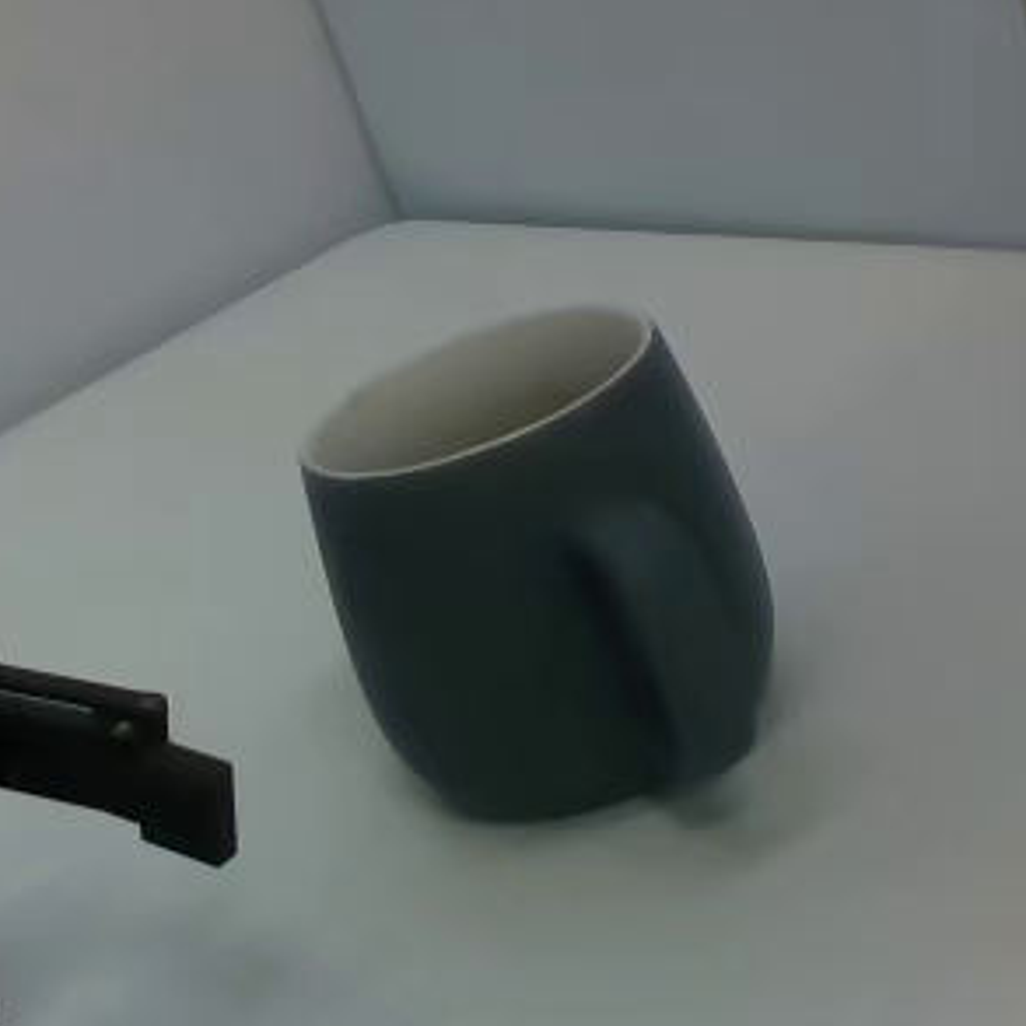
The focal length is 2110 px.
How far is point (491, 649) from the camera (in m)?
0.444
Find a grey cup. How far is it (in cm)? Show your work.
Position in the image: (548, 572)
Endpoints: (349, 639), (741, 508)
Apparent size = √((741 − 349)² + (639 − 508)²) = 413 px
Actual size ≈ 8.9 cm
Distance from the camera = focal length × actual size / apparent size = 2110 × 8.9 / 413 = 45.5 cm
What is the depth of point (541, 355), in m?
0.491
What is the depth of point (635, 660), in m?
0.432
